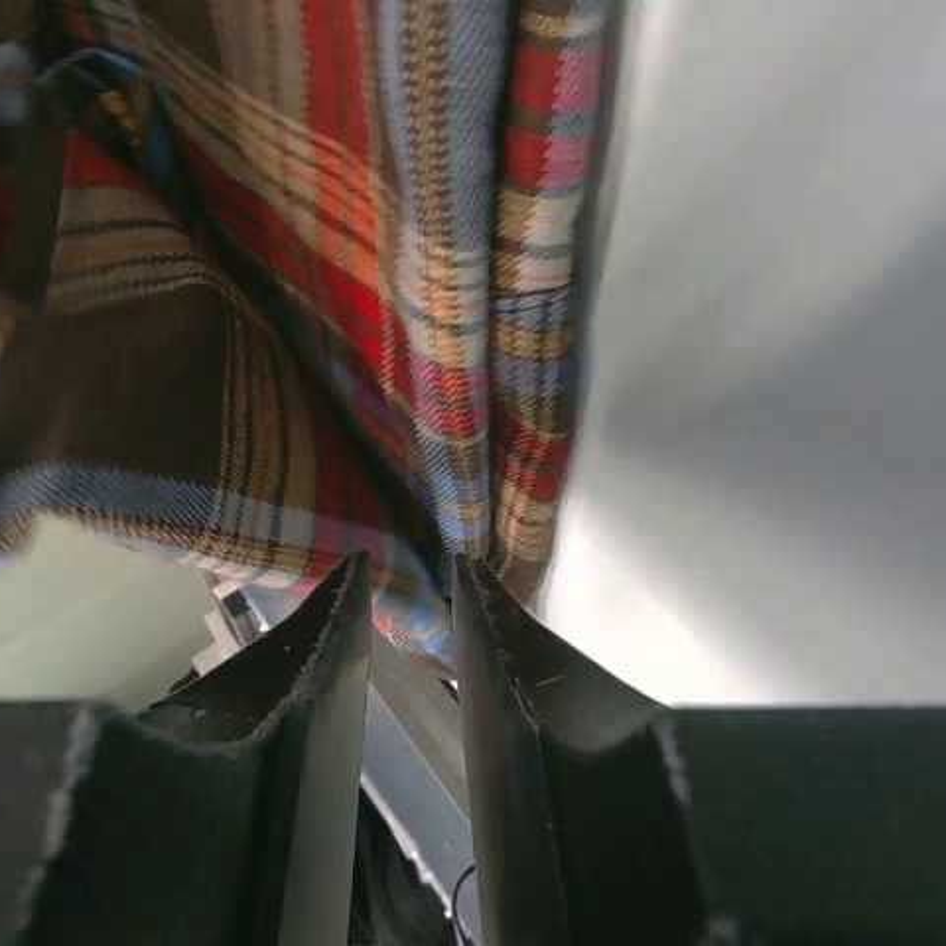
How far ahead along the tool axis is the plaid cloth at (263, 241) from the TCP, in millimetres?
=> 49 millimetres
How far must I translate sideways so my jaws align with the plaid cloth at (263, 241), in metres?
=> Left 0.026 metres
